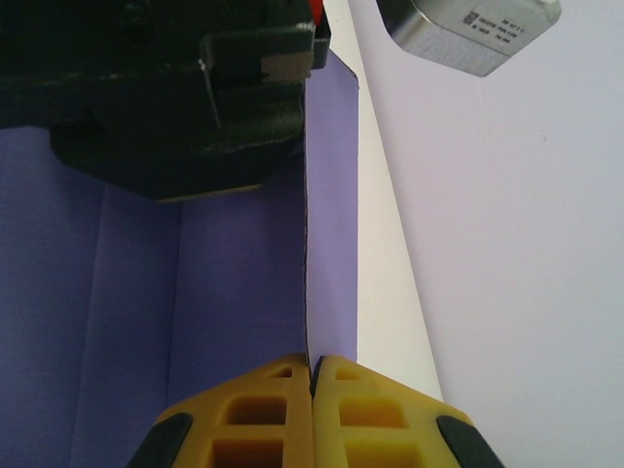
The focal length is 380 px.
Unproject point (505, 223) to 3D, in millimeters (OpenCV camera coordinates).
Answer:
(229, -12, 448)

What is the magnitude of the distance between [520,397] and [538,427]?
54 mm

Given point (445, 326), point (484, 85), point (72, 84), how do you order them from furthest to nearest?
1. point (445, 326)
2. point (484, 85)
3. point (72, 84)

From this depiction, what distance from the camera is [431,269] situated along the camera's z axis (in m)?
0.52

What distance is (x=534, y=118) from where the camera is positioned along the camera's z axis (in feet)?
1.29

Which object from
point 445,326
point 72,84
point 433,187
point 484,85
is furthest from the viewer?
point 445,326

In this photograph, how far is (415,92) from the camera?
0.44m

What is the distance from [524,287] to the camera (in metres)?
0.47

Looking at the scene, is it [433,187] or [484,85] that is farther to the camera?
[433,187]

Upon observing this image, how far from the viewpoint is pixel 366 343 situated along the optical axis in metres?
0.37

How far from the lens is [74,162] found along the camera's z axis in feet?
0.28

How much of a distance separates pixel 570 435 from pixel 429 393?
20.1 centimetres

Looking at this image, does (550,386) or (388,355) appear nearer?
(388,355)

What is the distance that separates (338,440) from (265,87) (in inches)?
2.72

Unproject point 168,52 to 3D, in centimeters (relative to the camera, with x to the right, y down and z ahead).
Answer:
(-2.5, -3.1, 6.6)

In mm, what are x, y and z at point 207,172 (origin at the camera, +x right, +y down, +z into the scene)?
(-27, -16, 97)

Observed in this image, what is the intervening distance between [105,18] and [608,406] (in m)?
0.64

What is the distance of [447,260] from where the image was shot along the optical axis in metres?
0.50

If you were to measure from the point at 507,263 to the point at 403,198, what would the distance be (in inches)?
5.94

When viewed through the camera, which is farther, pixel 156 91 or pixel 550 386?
pixel 550 386

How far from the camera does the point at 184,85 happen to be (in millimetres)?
69

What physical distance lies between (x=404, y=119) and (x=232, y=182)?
39.6 centimetres

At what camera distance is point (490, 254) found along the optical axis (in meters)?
0.47
